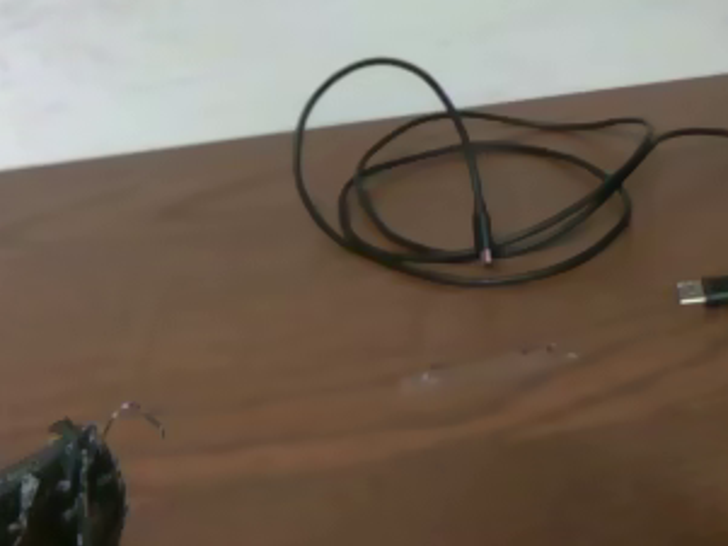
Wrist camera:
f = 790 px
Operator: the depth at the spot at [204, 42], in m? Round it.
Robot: 0.57 m
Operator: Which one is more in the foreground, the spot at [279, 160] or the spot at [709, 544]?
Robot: the spot at [709, 544]
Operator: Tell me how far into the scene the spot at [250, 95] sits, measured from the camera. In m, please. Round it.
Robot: 0.59 m
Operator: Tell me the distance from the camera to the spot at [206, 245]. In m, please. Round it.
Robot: 0.49 m
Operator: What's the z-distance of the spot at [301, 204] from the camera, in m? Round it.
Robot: 0.51 m
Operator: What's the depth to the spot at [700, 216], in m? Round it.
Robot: 0.44 m
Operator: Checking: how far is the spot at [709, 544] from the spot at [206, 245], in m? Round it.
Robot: 0.33 m
